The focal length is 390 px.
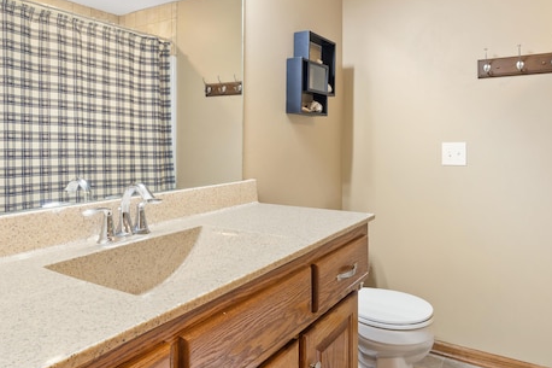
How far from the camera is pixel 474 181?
1.98 m

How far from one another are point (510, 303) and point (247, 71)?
1743mm

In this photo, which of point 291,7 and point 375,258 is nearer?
point 291,7

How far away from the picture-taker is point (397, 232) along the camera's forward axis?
7.37 feet

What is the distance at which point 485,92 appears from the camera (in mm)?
1905

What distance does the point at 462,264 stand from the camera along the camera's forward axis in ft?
6.74

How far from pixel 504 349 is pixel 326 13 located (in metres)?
2.05

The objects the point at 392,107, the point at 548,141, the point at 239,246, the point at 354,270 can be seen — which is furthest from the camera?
the point at 392,107

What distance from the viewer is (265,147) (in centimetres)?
176

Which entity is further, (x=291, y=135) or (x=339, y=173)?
(x=339, y=173)

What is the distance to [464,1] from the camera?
6.31 feet

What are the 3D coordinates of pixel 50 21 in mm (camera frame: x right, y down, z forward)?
(-593, -432, 1045)

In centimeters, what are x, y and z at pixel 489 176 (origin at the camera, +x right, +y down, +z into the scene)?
(112, -4, 194)

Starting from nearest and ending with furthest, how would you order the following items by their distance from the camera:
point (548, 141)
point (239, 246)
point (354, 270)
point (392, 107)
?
point (239, 246) → point (354, 270) → point (548, 141) → point (392, 107)

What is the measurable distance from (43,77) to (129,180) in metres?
0.37

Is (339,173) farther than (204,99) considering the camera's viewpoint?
Yes

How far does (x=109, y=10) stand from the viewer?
3.84ft

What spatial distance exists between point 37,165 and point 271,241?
0.63 m

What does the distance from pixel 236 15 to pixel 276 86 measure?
0.37m

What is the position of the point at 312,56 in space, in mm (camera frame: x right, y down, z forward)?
(200, -690, 2026)

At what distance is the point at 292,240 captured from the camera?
1.04 meters

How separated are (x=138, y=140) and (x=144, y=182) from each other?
14 centimetres

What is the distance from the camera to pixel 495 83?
1.87 m
